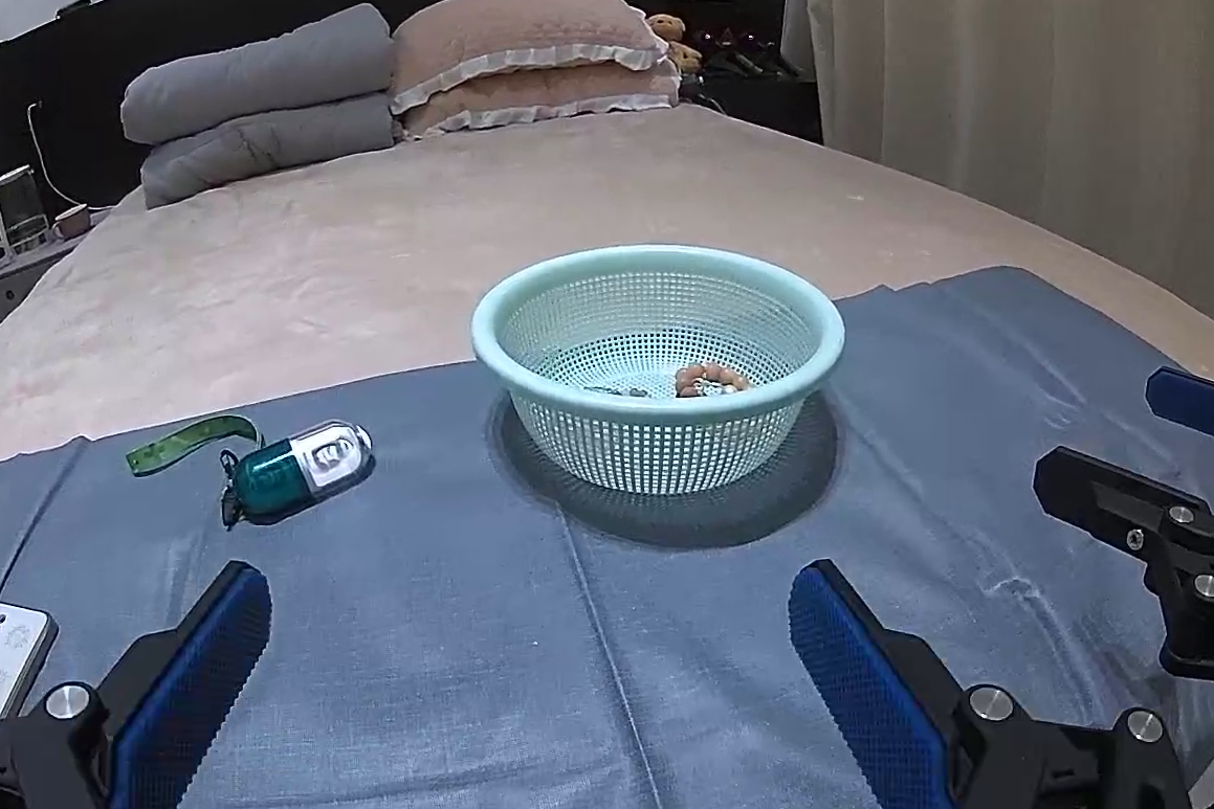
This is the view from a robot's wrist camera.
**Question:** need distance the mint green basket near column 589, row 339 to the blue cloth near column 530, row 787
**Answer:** 29.8 centimetres

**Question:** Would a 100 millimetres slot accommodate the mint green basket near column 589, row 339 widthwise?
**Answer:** no

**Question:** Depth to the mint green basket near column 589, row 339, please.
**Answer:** 43.6 centimetres

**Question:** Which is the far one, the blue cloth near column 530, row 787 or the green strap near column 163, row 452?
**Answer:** the green strap

